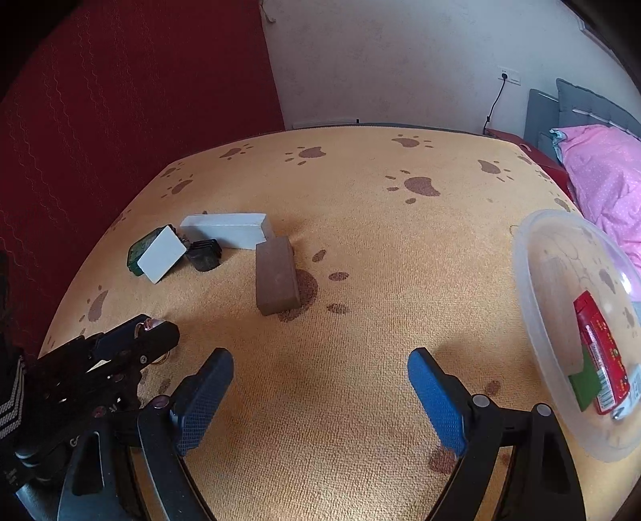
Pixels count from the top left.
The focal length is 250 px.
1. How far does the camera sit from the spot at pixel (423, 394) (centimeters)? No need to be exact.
The spot at pixel (423, 394) sits 9 centimeters from the camera.
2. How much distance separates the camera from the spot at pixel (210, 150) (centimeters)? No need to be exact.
The z-distance from the camera to the spot at pixel (210, 150) is 43 centimeters.
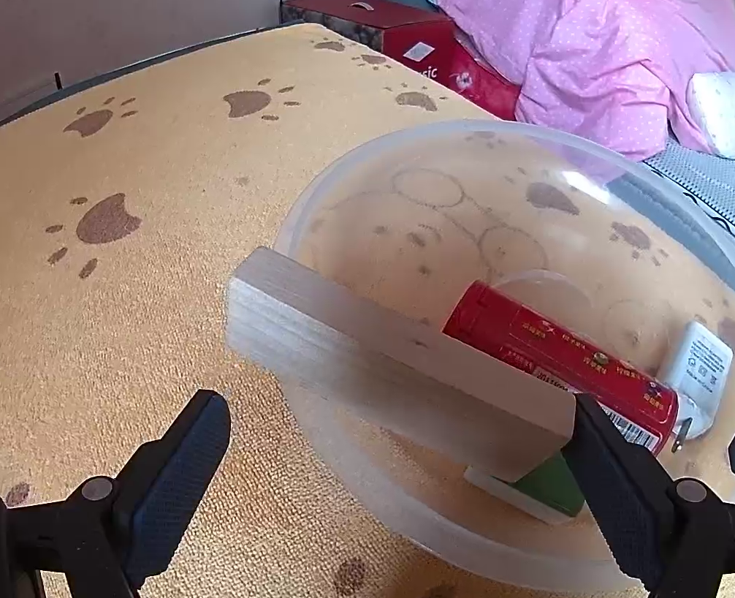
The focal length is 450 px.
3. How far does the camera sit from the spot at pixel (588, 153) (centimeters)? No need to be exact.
The spot at pixel (588, 153) sits 22 centimeters from the camera.
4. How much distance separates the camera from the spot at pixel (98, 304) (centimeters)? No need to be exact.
The z-distance from the camera to the spot at pixel (98, 304) is 18 centimeters.
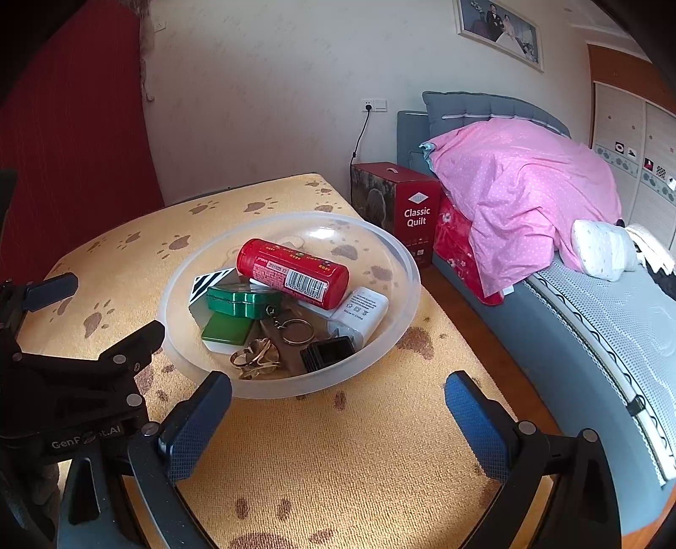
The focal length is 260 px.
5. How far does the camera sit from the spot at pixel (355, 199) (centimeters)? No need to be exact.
The spot at pixel (355, 199) sits 151 centimeters from the camera.
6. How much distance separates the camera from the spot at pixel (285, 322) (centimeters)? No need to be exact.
The z-distance from the camera to the spot at pixel (285, 322) is 19 centimeters.
